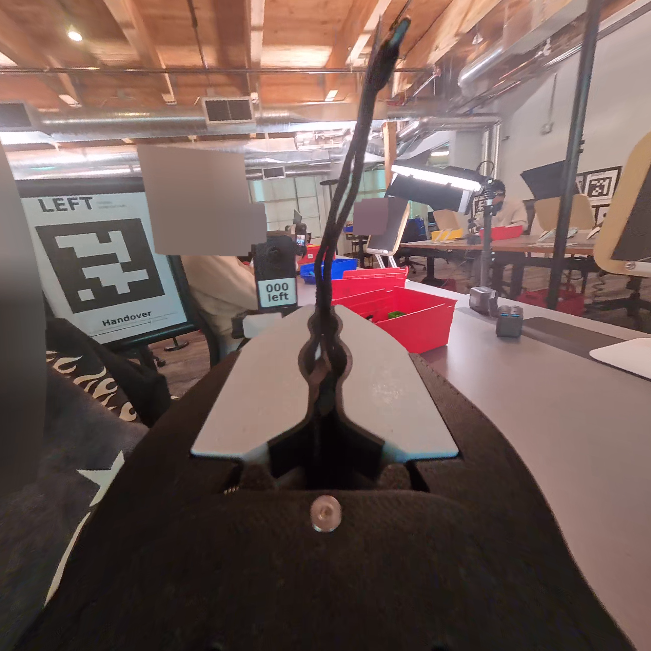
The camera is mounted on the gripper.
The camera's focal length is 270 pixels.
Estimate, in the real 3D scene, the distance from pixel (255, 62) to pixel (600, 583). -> Looks like 501 centimeters.
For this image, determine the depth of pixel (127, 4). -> Roughly 257 centimeters from the viewpoint.
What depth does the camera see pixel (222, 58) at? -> Pixel (222, 58) sits about 390 centimeters away.
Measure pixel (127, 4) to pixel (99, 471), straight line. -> Estimated: 426 centimeters.
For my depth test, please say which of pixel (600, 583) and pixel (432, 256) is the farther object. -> Pixel (432, 256), it's more distant.
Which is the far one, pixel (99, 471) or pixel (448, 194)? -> Pixel (448, 194) is the more distant one.
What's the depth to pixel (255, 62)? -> It's 352 centimeters away.
